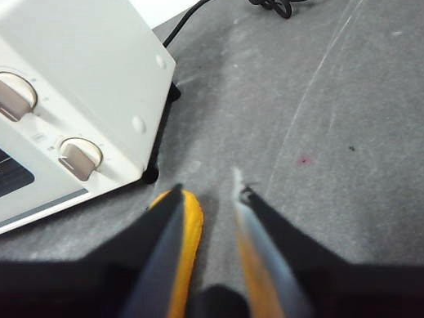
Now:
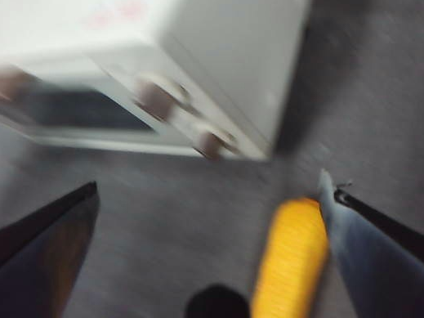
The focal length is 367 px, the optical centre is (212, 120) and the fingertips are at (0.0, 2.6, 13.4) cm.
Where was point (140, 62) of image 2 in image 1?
out of view
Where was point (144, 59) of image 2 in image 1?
out of view
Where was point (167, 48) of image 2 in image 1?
[2, 33]
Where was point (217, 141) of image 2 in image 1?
[87, 160]
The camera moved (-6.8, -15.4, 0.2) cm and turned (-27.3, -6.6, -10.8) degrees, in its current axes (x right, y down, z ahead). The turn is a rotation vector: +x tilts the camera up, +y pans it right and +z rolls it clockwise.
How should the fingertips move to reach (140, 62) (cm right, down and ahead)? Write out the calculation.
Match in image 1: out of view, so can't triangulate
Depth by eye ≈ 22.1 cm
Right of the camera = (x - centre x) · depth / focal length = (140 - 212) · 22.1 / 367 = -4.3 cm
Down from the camera = (y - centre y) · depth / focal length = (62 - 120) · 22.1 / 367 = -3.5 cm
From the fingertips = (right, down, depth) - fingertips = (-4.3, -3.5, 22.1) - (0.0, 2.6, 13.4) = (-4.3, -6.1, 8.7) cm
Would the fingertips close on that exact spot? no
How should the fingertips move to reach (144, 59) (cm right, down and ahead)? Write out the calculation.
Match in image 1: out of view, so can't triangulate
Depth by eye ≈ 21.6 cm
Right of the camera = (x - centre x) · depth / focal length = (144 - 212) · 21.6 / 367 = -4.0 cm
Down from the camera = (y - centre y) · depth / focal length = (59 - 120) · 21.6 / 367 = -3.6 cm
From the fingertips = (right, down, depth) - fingertips = (-4.0, -3.6, 21.6) - (0.0, 2.6, 13.4) = (-4.0, -6.2, 8.2) cm
Would the fingertips close on that exact spot? no
